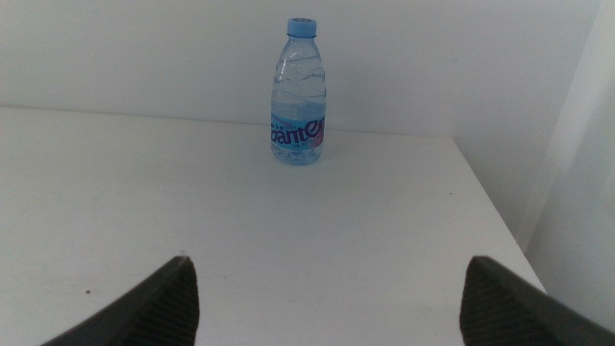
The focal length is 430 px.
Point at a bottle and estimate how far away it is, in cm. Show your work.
Position in the image: (300, 91)
Opposite edges: (272, 91), (325, 91)
Apparent span = 325 - 272 = 53 px
Real span ≈ 6.2 cm
Distance = focal length × real span / apparent span = 430 × 6.2 / 53 = 50.3 cm
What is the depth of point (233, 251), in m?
0.39
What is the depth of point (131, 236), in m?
0.39
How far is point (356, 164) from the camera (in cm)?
55.6
